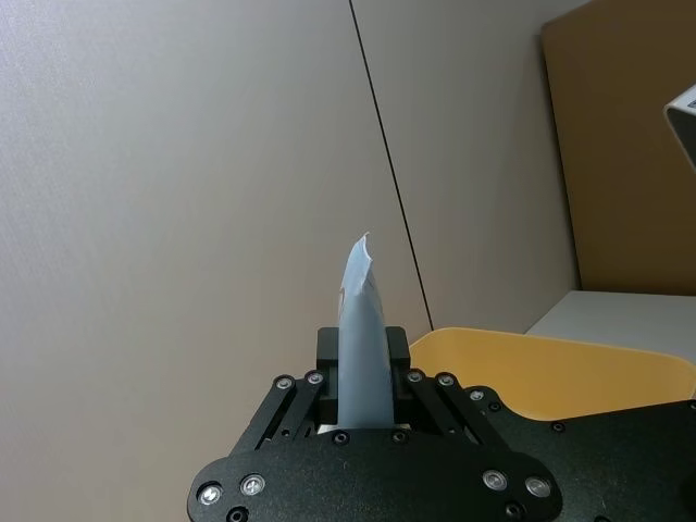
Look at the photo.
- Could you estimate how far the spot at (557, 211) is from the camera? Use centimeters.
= 83.0
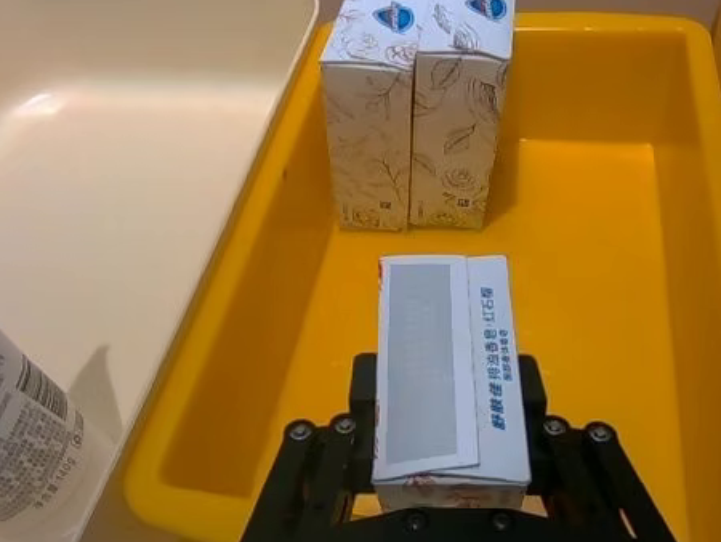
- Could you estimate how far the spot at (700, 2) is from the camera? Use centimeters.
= 29.6
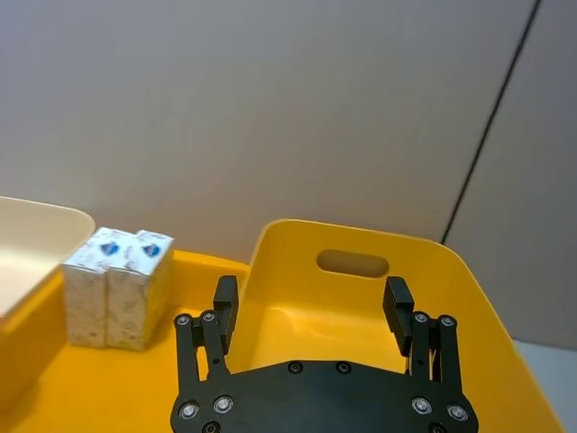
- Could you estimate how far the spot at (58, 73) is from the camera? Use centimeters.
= 33.5
